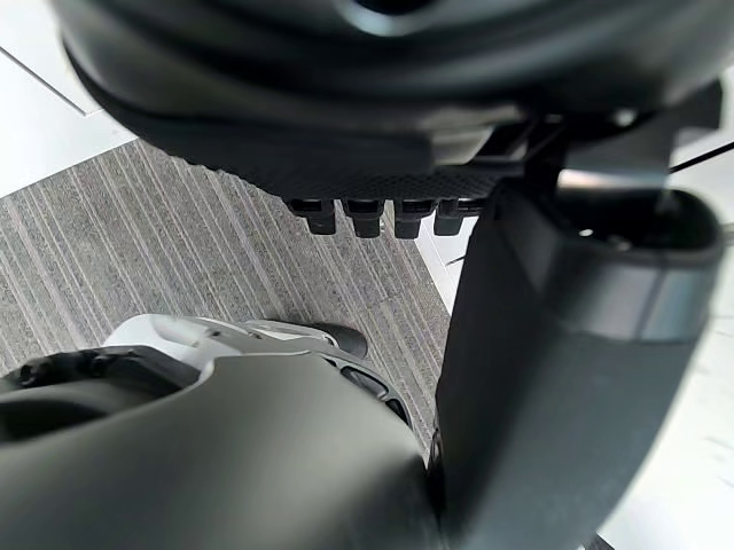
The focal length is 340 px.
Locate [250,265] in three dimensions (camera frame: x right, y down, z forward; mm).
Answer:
(-232, -49, 605)

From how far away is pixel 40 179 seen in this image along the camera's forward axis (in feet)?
1.82

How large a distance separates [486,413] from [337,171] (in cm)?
5.4

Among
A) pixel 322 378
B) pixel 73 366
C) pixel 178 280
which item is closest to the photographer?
pixel 322 378

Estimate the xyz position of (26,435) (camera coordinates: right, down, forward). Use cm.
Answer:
(-9.2, 3.7, 8.6)

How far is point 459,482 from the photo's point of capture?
0.07 meters

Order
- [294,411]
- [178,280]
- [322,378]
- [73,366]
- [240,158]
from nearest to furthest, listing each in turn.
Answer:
[240,158] → [294,411] → [322,378] → [73,366] → [178,280]

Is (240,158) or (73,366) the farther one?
(73,366)

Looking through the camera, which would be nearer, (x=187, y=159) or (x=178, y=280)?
(x=187, y=159)

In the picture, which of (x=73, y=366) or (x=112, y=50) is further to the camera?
(x=73, y=366)

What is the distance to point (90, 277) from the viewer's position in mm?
577

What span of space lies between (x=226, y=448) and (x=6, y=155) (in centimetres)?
67.6

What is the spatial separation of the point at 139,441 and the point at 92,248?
68.2 centimetres

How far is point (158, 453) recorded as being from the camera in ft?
0.22

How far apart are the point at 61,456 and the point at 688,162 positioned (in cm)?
26.5

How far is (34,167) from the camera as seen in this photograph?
1.706ft

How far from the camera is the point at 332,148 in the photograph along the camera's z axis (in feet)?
0.19

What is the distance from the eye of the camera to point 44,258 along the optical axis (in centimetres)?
56.9

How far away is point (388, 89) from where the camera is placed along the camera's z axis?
0.05 m

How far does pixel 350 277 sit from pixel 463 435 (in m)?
0.56

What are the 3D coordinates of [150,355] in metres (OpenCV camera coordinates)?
(-0.099, 0.027, 0.147)

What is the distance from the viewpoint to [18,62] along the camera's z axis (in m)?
0.36

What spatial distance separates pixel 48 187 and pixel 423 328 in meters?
0.69
